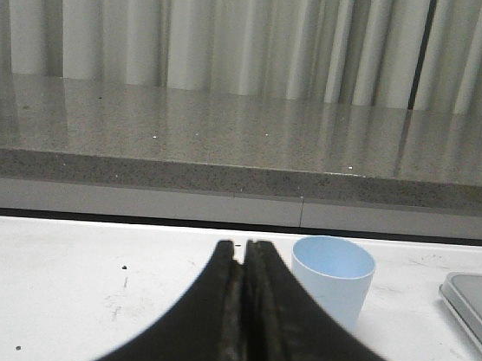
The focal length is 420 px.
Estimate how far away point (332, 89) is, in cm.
117.8
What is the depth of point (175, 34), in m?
1.119
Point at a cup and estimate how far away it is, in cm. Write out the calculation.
Location: (333, 280)
Edge pixels: (291, 263), (367, 292)
Apparent size = √((367 - 291)² + (292 - 263)²) = 81 px
True size ≈ 7.0 cm
Depth = focal length × true size / apparent size = 420 × 7.0 / 81 = 36.3 cm
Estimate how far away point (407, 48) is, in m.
1.147
